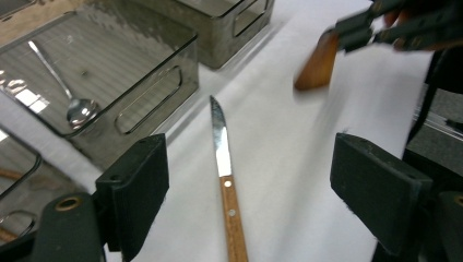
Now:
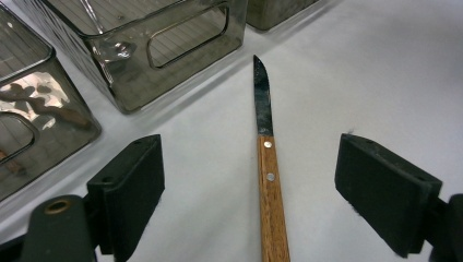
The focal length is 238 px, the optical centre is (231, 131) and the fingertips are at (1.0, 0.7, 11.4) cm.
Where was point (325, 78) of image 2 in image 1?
[273, 108]
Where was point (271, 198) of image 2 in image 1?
[234, 231]
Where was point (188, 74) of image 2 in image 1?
[154, 127]
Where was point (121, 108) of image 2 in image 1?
[100, 167]
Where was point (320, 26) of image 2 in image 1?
[266, 55]
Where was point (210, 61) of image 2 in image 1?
[172, 110]
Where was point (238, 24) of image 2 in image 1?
[193, 71]
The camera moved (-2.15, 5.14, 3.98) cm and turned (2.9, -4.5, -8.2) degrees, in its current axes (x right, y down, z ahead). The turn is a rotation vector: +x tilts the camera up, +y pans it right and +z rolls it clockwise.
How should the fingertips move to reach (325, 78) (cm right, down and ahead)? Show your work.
Match in image 1: (273, 108)
Lens distortion: small
Corrected for the turn = (273, 108) rotated by (-2.9, 4.5, 8.2) degrees = (294, 127)
Disparity in y = 127 − 78 = 49 px
Pixels from centre = 127 − 131 = -4 px
Depth = (focal length × move down − pixels from centre × move ahead) ÷ disparity = (238 × 5.14 − (-4) × 3.98) ÷ 49 = (1223.32 − (-15.92)) ÷ 49 = 1239.24 ÷ 49 = 25.3 cm
Right of the camera = (x − centre x) × depth ÷ focal length = (325 − 231) × 25.3 ÷ 238 = 10.0 cm
Down from the camera = (y − centre y) × depth ÷ focal length = (78 − 131) × 25.3 ÷ 238 = -5.6 cm
Offset = (right, down, depth) − fingertips = (10.0, -5.6, 25.3) − (1.0, 0.7, 11.4) = (9.0, -6.3, 13.9) cm
Between the fingers? no
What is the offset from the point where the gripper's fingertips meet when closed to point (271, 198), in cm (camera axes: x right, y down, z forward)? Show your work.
Match in image 1: (234, 231)
Lens distortion: small
Corrected for the turn = (234, 231) rotated by (-2.9, 4.5, 8.2) degrees = (237, 246)
Disparity in y = 246 − 198 = 48 px
Pixels from centre = 246 − 131 = 115 px
Depth = (focal length × move down − pixels from centre × move ahead) ÷ disparity = (238 × 5.14 − 115 × 3.98) ÷ 48 = (1223.32 − 457.7) ÷ 48 = 765.62 ÷ 48 = 16.0 cm
Right of the camera = (x − centre x) × depth ÷ focal length = (271 − 231) × 16.0 ÷ 238 = 2.7 cm
Down from the camera = (y − centre y) × depth ÷ focal length = (198 − 131) × 16.0 ÷ 238 = 4.5 cm
Offset = (right, down, depth) − fingertips = (2.7, 4.5, 16.0) − (1.0, 0.7, 11.4) = (1.7, 3.8, 4.6) cm
Between the fingers? no
